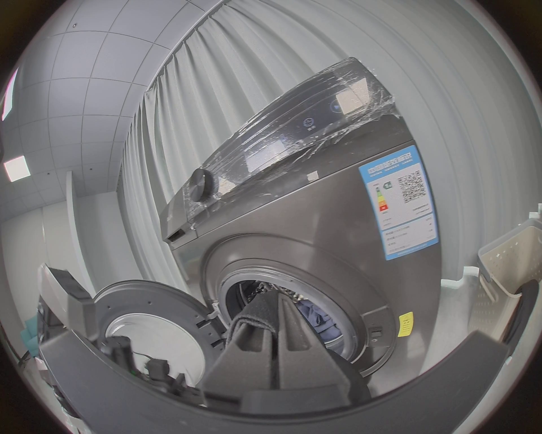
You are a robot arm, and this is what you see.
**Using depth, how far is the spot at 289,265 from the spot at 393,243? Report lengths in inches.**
~5.6 inches.

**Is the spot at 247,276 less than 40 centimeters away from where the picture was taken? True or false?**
True.

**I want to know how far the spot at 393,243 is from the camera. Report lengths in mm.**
~132 millimeters.

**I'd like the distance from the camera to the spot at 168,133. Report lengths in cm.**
~104.7 centimeters.

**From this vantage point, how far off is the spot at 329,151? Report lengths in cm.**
~14.3 centimeters.

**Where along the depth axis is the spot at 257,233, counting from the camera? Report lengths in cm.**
~22.0 centimeters.

